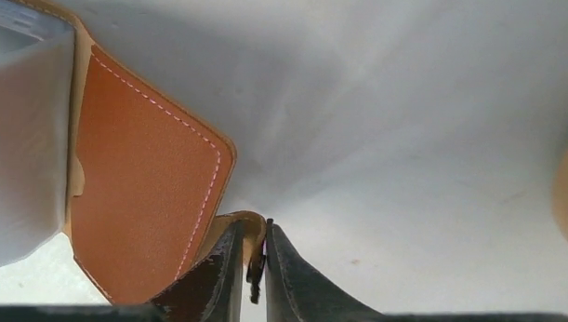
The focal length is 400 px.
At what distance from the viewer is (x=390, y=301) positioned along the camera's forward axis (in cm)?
19.1

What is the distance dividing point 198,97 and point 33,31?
0.058m

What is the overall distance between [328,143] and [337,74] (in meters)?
0.026

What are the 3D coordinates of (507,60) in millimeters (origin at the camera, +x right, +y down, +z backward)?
(69, -31, -131)

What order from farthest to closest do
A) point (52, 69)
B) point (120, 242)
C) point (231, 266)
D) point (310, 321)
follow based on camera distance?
1. point (120, 242)
2. point (52, 69)
3. point (231, 266)
4. point (310, 321)

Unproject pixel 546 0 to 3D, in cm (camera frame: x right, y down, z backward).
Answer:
(7.5, -4.6, -12.2)

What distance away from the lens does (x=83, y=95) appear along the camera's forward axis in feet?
0.451

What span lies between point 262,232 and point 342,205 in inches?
1.47

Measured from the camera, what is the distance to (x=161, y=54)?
0.137 metres

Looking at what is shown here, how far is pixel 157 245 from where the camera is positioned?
0.463ft

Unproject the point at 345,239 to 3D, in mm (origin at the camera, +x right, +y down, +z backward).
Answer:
(26, 34, -173)

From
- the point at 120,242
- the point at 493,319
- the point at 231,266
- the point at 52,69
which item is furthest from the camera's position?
the point at 120,242

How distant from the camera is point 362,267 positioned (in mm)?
181

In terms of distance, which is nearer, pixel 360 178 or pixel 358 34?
pixel 358 34

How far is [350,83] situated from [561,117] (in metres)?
0.070

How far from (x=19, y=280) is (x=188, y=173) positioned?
0.506 feet

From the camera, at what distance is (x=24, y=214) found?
140mm

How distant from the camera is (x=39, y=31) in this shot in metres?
0.129

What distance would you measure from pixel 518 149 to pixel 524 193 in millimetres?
20

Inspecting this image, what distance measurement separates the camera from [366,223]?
168 millimetres

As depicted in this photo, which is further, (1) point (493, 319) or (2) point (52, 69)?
(2) point (52, 69)

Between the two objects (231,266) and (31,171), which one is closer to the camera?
(231,266)

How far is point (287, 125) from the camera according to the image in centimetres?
14.8
